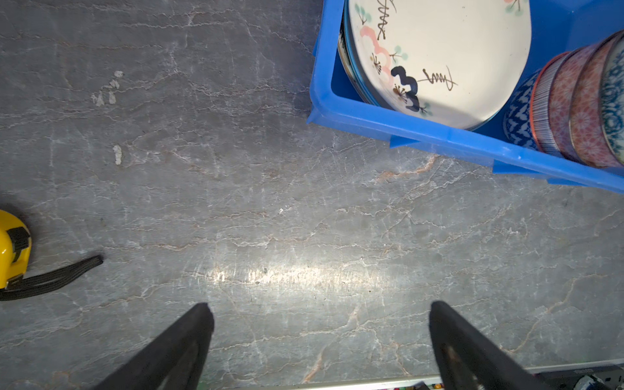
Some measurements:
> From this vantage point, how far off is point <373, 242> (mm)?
270 millimeters
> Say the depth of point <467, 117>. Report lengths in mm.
226 millimeters
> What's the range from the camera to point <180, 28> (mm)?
211 millimeters
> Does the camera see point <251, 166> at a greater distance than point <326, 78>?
yes
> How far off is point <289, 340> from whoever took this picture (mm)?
257 millimeters
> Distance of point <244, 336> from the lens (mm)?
246 millimeters
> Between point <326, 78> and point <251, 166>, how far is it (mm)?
125 millimeters
